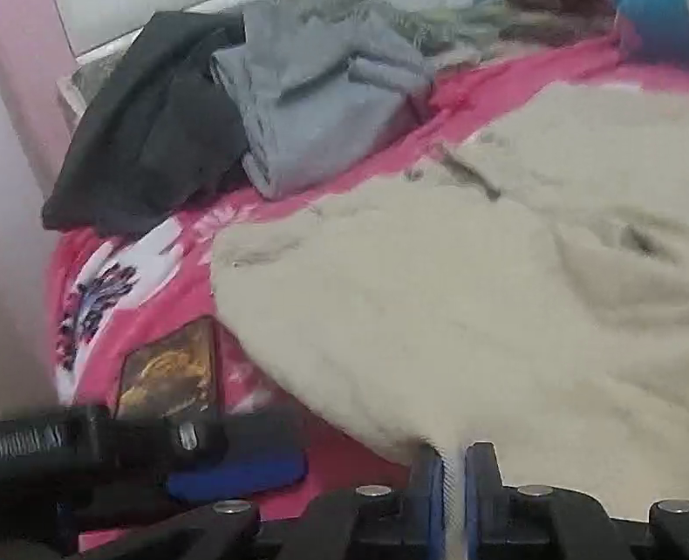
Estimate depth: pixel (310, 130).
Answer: Roughly 25.5 in.
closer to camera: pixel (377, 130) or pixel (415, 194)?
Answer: Pixel (415, 194) sits closer.
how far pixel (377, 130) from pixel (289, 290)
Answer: Estimated: 13.2 in.
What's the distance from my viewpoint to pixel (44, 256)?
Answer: The camera is 42.5 in from pixel (44, 256).
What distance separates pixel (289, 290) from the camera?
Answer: Roughly 15.7 in.
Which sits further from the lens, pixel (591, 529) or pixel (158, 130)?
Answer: Pixel (158, 130) is deeper.
